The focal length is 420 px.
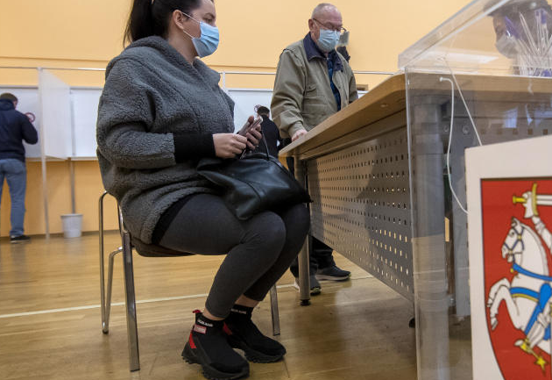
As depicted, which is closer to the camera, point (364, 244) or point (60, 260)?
point (364, 244)

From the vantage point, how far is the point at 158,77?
1054 millimetres

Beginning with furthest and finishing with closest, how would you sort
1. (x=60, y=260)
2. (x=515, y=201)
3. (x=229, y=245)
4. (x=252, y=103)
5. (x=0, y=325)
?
(x=252, y=103) > (x=60, y=260) > (x=0, y=325) > (x=229, y=245) > (x=515, y=201)

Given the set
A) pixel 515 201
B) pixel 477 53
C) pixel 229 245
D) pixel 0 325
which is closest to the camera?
pixel 515 201

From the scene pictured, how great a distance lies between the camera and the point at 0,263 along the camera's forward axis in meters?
2.89

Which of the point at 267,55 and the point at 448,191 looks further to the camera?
the point at 267,55

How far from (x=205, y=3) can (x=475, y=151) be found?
3.48 feet

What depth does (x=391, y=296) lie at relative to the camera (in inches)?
63.5

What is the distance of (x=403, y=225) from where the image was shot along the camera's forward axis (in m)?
0.82

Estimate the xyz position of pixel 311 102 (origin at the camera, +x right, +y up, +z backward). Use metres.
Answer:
(0.16, 0.38, -1.77)

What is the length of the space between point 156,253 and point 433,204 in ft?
2.73

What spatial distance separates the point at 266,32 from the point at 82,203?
8.42ft

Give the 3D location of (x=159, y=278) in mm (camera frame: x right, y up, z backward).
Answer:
(-576, -442, -2229)

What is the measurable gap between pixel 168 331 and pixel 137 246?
1.45 ft

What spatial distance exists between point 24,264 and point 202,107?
7.43ft

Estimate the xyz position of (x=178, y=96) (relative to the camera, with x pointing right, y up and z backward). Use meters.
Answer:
(-0.24, 0.24, -1.07)

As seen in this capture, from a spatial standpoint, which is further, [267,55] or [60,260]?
[267,55]

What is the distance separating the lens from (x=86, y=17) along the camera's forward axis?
13.8 feet

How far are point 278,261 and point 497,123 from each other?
87 cm

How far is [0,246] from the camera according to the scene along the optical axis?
3858 mm

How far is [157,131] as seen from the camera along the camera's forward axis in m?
1.06

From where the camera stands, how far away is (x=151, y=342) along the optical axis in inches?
53.6

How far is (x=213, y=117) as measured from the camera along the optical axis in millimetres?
1134
